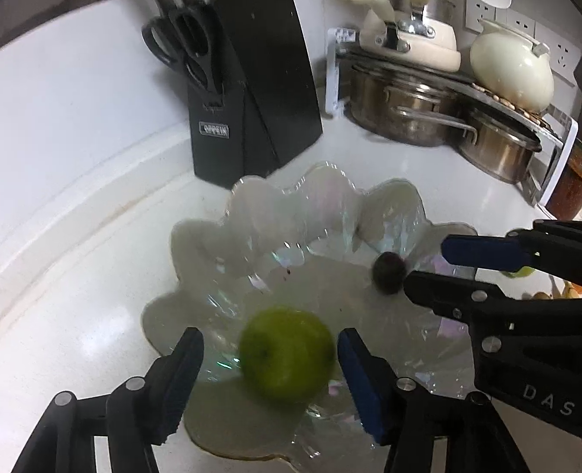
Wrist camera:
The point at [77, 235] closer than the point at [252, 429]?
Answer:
nope
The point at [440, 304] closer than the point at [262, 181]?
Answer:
yep
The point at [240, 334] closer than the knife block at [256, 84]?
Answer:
yep
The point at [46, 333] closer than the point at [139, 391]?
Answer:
nope
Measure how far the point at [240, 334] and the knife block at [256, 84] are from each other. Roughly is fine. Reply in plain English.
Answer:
The distance is about 8 in.
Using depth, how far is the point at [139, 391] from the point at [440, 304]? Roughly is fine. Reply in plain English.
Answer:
Roughly 5 in in a straight line.
